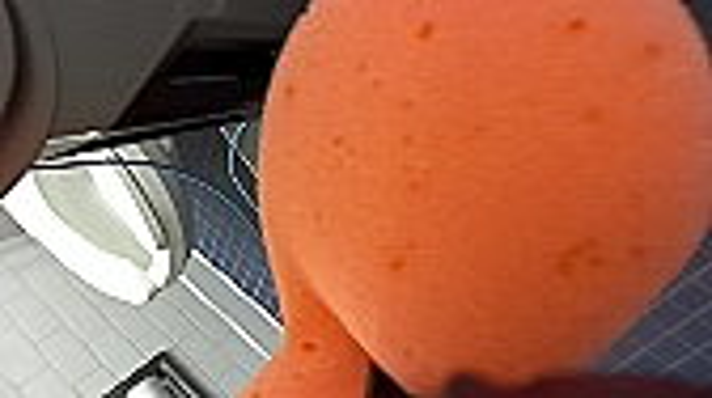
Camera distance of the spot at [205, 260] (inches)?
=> 45.1 in.
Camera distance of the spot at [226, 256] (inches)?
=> 42.4 in.
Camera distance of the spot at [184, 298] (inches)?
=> 41.7 in.
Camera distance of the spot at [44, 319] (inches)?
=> 37.0 in.
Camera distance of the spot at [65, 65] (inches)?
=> 5.6 in.
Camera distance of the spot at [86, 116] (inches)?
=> 6.2 in.
